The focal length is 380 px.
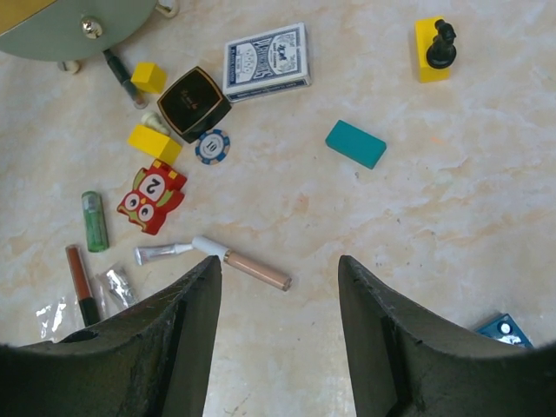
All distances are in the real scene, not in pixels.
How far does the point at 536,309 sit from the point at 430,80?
0.21 metres

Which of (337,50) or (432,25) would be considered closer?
(432,25)

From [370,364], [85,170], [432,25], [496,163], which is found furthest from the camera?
[85,170]

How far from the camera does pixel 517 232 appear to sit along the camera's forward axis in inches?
11.32

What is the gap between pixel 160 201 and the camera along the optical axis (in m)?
0.38

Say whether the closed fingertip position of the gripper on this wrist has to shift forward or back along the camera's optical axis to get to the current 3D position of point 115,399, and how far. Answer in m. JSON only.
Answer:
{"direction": "back", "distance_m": 0.093}

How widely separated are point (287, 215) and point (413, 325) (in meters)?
0.28

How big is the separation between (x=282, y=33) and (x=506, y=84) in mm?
219

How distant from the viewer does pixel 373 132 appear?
1.144ft

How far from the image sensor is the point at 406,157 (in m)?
0.33

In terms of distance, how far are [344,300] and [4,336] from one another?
17.94 inches

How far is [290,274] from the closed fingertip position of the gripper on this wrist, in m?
0.19

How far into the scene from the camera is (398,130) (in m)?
0.34

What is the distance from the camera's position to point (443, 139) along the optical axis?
12.81 inches

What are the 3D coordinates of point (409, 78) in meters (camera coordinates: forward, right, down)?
(0.351, 0.124, -0.123)

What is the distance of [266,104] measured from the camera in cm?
39.4

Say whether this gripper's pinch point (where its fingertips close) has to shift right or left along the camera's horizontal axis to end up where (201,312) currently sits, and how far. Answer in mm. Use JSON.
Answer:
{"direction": "left", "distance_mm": 23}

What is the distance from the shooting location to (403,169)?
1.083 feet

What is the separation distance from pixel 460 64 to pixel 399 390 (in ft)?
1.14

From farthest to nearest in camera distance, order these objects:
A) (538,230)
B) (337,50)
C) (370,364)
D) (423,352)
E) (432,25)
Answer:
1. (337,50)
2. (432,25)
3. (538,230)
4. (370,364)
5. (423,352)

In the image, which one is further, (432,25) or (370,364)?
(432,25)

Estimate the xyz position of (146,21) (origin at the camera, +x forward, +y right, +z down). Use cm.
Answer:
(48.8, -16.9, -24.1)

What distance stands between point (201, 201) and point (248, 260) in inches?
3.34

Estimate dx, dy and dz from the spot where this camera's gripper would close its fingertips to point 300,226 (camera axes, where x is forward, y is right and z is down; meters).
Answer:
(0.199, 0.020, -0.005)

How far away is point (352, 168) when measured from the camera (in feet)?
1.14

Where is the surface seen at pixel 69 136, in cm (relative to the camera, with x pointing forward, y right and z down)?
(47.7, -26.1, -9.0)

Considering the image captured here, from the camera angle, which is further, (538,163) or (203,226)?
(203,226)
